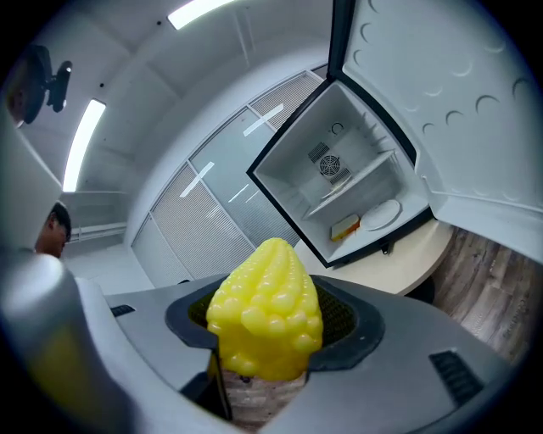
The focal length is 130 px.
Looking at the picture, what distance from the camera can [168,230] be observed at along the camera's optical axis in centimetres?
160.6

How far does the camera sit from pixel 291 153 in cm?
46.3

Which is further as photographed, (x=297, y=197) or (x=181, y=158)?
(x=181, y=158)

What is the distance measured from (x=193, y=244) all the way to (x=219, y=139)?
1.436 metres

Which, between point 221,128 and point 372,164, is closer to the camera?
point 372,164

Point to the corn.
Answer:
[264,308]

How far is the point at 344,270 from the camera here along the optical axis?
0.375m

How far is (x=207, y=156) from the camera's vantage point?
4.797 feet

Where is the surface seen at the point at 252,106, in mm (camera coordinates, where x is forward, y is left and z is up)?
(1355, 250, 1381)

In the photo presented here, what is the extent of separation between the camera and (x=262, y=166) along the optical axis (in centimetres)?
40.8

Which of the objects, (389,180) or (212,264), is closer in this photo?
(389,180)

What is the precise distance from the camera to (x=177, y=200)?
1548mm

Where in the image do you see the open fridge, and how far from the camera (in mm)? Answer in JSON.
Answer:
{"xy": [340, 169], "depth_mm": 454}

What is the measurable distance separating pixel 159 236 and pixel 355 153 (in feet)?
8.244

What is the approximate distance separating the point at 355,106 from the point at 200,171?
171.0cm

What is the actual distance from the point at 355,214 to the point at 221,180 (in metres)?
1.429

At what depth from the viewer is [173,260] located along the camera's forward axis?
5.371 feet

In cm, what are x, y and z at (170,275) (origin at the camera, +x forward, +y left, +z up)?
(167.8, 169.3, -104.0)

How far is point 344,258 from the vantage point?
0.381 meters
